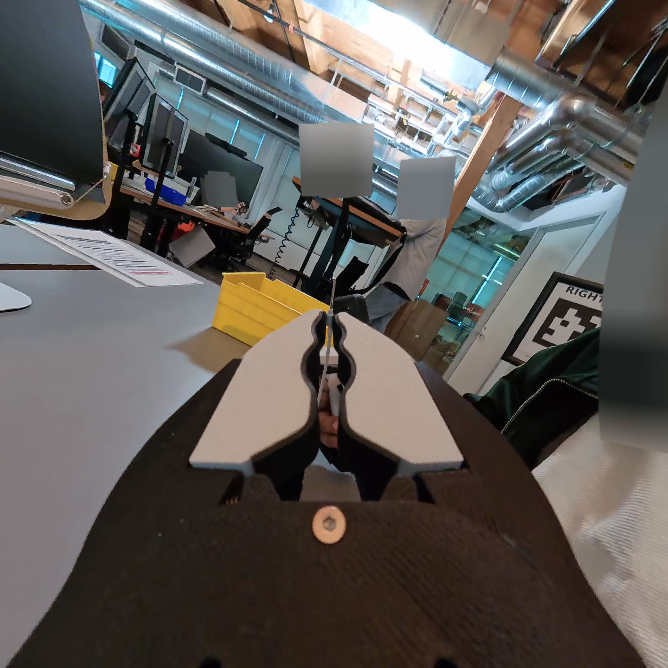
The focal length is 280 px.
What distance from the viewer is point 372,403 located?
78 millimetres

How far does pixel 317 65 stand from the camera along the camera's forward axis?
4.050 meters

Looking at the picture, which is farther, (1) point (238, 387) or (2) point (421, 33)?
(2) point (421, 33)

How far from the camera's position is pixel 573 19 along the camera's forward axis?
1.950m

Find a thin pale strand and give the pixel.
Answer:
(327, 353)

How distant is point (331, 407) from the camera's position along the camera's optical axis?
11.96 inches

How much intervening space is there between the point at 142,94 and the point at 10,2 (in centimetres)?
123.2

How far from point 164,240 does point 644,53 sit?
15.174ft

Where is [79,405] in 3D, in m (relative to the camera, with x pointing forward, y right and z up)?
(0.247, -0.225, -0.063)

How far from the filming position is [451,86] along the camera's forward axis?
97.06 inches

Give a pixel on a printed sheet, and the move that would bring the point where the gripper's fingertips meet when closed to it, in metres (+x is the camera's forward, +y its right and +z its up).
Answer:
(108, 253), offset (0.467, -0.490, 0.167)

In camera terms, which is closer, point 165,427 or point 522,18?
point 165,427

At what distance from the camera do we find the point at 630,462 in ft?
0.728

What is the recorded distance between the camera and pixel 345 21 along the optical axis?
223.4 centimetres

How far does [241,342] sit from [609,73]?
12.730ft

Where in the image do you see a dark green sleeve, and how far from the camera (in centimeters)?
[542,390], 30.7 centimeters

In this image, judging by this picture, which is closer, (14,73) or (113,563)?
(113,563)

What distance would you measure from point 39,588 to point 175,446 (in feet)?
0.554

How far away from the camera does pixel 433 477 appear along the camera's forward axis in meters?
0.061

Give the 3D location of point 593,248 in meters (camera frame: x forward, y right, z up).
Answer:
(2.543, 2.357, 0.775)
